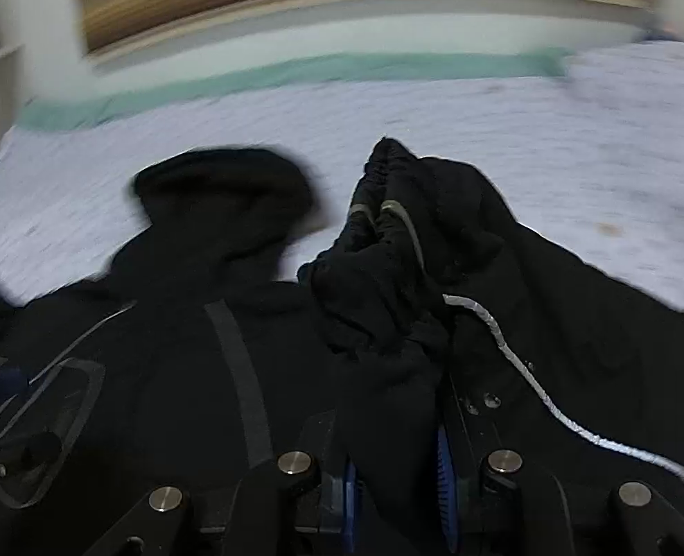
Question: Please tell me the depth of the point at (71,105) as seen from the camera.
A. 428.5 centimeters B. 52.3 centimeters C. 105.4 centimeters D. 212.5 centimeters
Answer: C

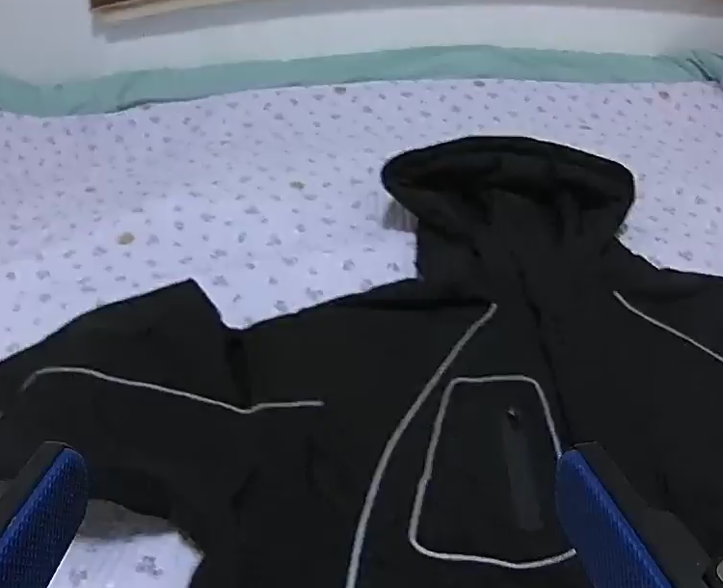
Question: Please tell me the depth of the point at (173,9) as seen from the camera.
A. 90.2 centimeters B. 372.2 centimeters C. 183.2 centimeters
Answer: A

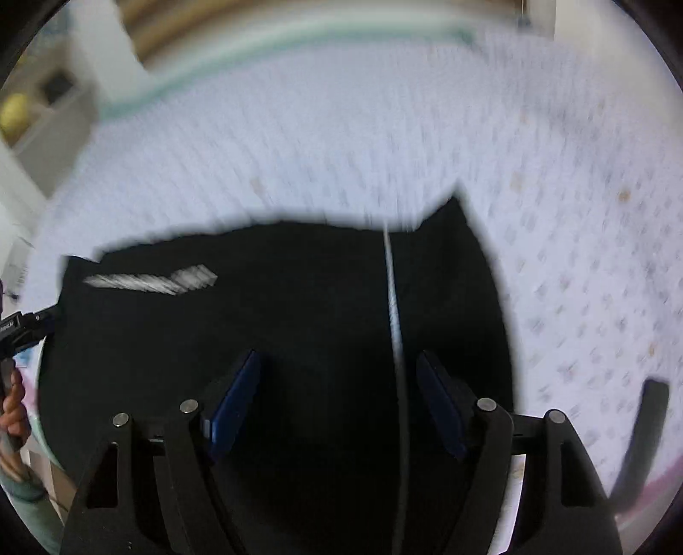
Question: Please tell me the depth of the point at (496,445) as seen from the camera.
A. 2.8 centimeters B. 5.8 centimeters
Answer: B

